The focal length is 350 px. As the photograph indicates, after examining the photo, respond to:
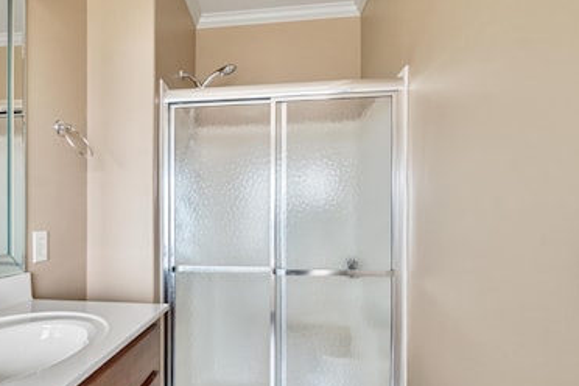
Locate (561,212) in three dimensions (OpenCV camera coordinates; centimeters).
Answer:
(52, 4, 80)

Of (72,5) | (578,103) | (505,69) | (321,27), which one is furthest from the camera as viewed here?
(321,27)

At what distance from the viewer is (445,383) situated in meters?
1.25

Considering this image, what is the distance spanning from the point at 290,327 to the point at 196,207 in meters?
0.73

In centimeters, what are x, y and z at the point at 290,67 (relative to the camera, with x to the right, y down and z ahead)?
(-5, -87, 248)

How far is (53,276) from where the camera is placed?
1.15m

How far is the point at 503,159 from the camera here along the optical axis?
0.98 meters

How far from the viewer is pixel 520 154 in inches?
36.1

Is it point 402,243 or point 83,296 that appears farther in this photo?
point 402,243

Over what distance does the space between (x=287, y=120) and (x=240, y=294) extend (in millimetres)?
870

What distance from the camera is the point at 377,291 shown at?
1.67 m

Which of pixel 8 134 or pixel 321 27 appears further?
pixel 321 27

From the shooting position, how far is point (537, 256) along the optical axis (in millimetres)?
858

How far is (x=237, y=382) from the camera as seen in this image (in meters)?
1.64

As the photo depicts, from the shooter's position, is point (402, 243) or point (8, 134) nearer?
point (8, 134)

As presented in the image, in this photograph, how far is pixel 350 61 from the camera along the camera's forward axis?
251 centimetres

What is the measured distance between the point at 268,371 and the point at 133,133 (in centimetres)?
129

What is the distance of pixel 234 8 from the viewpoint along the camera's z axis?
7.70 ft

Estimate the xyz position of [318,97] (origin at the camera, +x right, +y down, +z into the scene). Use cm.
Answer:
(10, -44, 168)

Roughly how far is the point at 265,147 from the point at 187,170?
15.6 inches

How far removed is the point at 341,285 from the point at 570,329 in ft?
3.17

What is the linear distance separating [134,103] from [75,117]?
25 cm

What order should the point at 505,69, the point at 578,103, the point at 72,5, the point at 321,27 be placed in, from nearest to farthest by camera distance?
1. the point at 578,103
2. the point at 505,69
3. the point at 72,5
4. the point at 321,27
